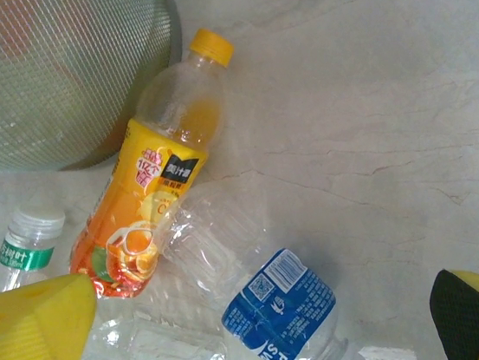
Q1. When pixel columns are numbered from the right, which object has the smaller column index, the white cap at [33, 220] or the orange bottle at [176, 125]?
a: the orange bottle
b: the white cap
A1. a

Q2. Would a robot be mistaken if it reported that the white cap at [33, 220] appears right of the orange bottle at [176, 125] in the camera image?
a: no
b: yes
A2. b

